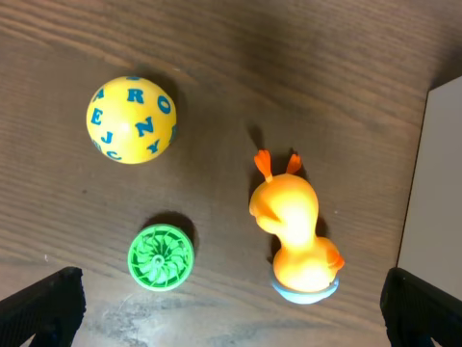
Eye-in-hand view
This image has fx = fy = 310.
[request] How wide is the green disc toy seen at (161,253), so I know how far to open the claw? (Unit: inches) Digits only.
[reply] 2.0
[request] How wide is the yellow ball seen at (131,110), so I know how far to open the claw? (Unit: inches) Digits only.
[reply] 2.4
